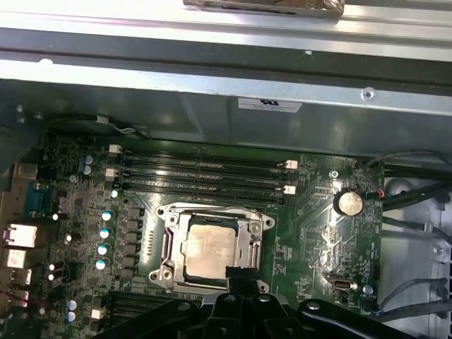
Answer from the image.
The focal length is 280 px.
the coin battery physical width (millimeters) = 24
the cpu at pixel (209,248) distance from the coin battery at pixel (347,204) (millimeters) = 123
